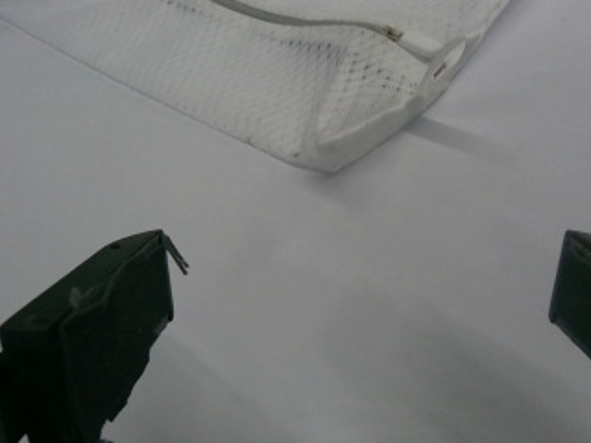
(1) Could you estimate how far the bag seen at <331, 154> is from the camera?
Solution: About 17.1 centimeters.
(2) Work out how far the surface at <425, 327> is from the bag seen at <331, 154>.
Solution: About 8.0 centimeters.
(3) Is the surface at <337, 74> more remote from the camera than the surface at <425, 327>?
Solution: Yes.
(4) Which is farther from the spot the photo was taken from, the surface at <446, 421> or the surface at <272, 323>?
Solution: The surface at <272, 323>.
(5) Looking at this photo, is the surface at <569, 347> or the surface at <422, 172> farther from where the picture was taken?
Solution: The surface at <422, 172>.
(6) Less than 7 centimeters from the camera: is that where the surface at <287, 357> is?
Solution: No.
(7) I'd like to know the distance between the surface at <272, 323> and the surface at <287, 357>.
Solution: About 1.4 centimeters.
